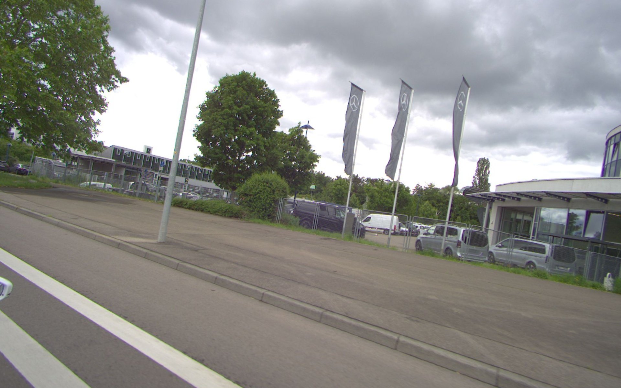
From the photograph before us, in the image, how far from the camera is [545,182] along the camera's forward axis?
2301 cm

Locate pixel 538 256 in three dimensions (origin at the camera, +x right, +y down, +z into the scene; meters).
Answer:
(12.33, 2.83, 17.34)

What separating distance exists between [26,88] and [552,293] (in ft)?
85.7

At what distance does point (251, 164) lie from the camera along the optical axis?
2205 centimetres

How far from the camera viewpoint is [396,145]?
48.8 ft

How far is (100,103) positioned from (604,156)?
1874 inches

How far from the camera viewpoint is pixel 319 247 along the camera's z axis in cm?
1104

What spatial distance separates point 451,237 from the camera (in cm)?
1692

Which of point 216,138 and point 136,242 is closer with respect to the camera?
point 136,242

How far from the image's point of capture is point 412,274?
8.26 m

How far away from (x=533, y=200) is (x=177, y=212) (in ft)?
80.8

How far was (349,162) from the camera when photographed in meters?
16.8

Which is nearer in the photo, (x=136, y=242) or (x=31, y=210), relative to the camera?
(x=136, y=242)

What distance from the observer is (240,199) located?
2055 centimetres

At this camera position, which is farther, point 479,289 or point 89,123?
point 89,123

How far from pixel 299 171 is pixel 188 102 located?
68.3 feet

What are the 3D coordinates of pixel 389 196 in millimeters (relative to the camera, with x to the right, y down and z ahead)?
(13315, -1003, 54495)

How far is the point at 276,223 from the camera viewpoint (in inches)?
715

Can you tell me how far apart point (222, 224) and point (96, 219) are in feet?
17.1

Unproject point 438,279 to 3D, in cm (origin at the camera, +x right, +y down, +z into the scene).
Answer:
(322, 187, 810)

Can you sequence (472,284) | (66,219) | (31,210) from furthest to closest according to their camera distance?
(31,210)
(66,219)
(472,284)

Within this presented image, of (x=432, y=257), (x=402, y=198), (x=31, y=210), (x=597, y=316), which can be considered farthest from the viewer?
(x=402, y=198)

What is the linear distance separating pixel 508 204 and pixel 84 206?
29099 mm
